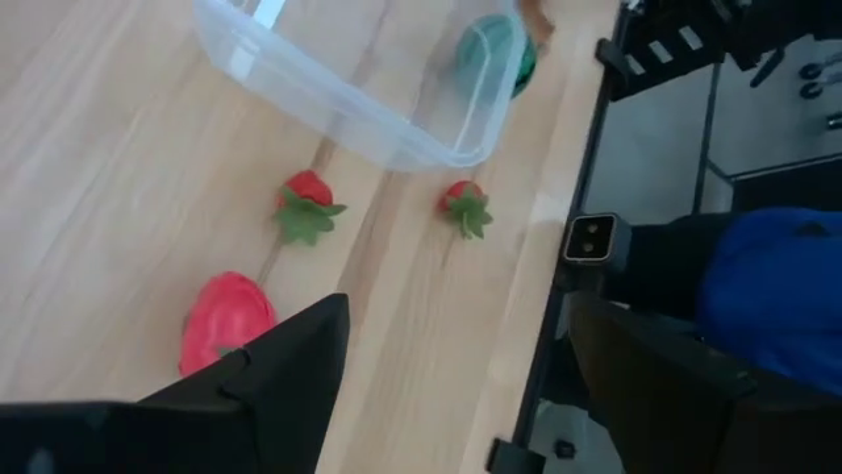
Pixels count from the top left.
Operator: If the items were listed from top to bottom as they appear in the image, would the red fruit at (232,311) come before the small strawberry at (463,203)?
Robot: no
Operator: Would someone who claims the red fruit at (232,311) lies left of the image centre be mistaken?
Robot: no
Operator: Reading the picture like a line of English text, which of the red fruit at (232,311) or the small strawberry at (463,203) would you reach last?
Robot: the small strawberry
